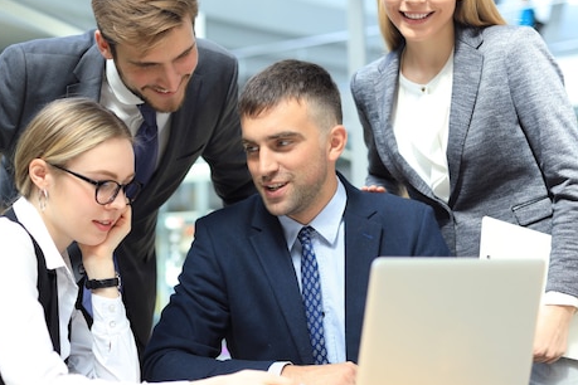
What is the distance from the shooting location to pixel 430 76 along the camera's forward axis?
226cm

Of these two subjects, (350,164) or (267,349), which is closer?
(267,349)

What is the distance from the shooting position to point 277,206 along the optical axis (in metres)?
2.03

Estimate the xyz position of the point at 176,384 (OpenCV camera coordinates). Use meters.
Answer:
(-0.17, 0.28, 1.42)

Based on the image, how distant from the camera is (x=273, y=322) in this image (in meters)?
2.00

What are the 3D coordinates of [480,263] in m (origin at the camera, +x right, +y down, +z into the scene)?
(0.25, 0.09, 1.26)

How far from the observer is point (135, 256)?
8.84 feet

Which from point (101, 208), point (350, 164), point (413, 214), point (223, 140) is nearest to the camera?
point (101, 208)

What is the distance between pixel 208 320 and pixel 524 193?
74cm

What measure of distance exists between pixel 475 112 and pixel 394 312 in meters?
1.05

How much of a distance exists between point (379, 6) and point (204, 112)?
550 millimetres

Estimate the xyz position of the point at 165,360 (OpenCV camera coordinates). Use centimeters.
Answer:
(-24, 32, 186)

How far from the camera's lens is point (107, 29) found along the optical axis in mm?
2111

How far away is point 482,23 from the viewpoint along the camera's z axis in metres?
2.21

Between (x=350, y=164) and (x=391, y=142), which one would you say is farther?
(x=350, y=164)

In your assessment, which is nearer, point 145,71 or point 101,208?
point 101,208

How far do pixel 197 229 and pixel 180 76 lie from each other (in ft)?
1.13

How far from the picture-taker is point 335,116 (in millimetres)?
2181

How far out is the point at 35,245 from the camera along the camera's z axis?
5.48ft

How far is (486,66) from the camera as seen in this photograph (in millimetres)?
2118

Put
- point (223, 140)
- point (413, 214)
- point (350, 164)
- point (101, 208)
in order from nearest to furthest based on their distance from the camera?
point (101, 208), point (413, 214), point (223, 140), point (350, 164)

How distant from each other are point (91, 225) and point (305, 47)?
6.77 metres

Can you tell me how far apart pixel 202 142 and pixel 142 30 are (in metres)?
0.61
